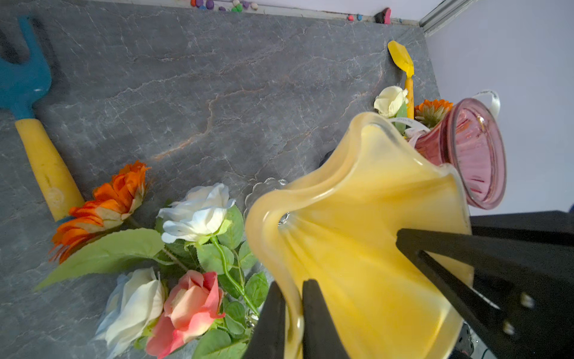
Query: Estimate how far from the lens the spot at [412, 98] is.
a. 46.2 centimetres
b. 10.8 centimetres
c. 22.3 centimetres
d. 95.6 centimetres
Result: a.
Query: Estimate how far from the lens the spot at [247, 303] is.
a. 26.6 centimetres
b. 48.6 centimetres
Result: a.
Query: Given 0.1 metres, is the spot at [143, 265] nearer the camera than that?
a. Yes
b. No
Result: b.
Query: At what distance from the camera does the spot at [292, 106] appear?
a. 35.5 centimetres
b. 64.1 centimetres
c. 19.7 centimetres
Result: a.
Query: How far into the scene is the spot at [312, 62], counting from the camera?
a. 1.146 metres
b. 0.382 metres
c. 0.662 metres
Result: b.
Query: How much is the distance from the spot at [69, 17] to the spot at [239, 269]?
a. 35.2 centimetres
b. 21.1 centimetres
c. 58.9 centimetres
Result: a.
